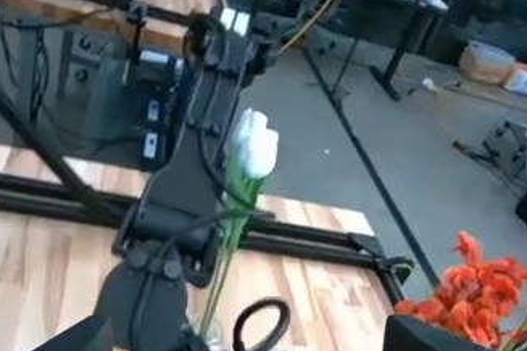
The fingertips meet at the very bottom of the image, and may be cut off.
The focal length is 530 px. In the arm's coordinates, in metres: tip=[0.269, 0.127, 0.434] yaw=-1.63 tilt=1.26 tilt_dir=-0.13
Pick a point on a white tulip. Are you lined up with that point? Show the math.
White tulip: pixel (252, 145)
Going straight down, the gripper lands: below the picture
Offset right in the picture: about 0.052 m
Offset up in the picture: about 0.337 m
Picture right, in the arm's axes = (cos(yaw), sin(yaw)) = (cos(-1.63), sin(-1.63)) = (-0.059, -0.998)
Picture up, in the arm's axes = (-sin(yaw), cos(yaw)) = (0.998, -0.059)
Move = offset right * picture right + offset up * picture up = 0.052 * (-0.059, -0.998) + 0.337 * (0.998, -0.059) = (0.333, -0.072) m
New position = tip + move = (0.269, 0.127) + (0.333, -0.072) = (0.602, 0.055) m
Distance to move = sqrt(0.333^2 + (-0.072)^2) = 0.341 m
Lined up (within 0.02 m)? 0.341 >= 0.02, so no
